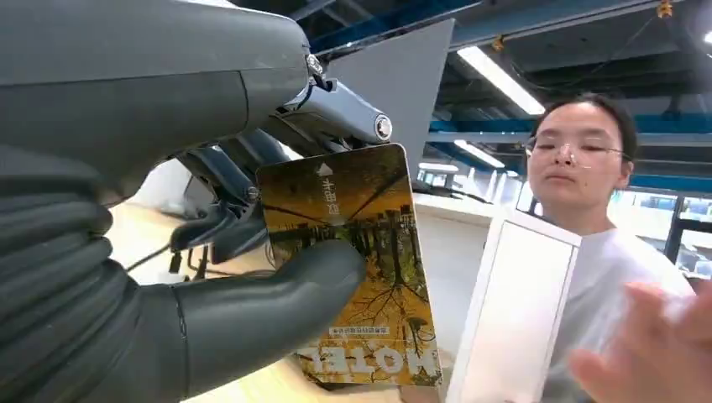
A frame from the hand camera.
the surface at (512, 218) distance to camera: 0.395 m
